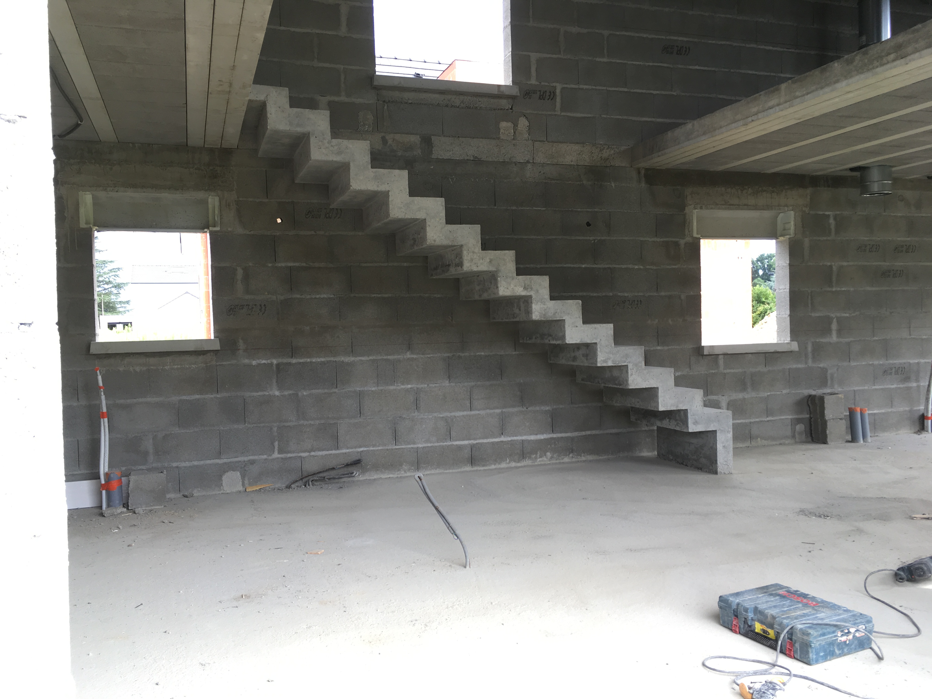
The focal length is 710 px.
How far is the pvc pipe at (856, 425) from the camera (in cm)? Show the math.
Opposite edges: (854, 406), (857, 443)
True size ≈ 37.5 cm
Size in the image = √((857 - 854)² + (443 - 406)²) = 37 px
Depth = focal length · true size / size in the image = 710 · 37.5 / 37 = 719.6 cm
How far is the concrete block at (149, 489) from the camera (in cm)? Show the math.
Opposite edges: (139, 472), (139, 512)
True size ≈ 29.1 cm
Size in the image = 512 - 472 = 40 px
Depth = focal length · true size / size in the image = 710 · 29.1 / 40 = 516.5 cm
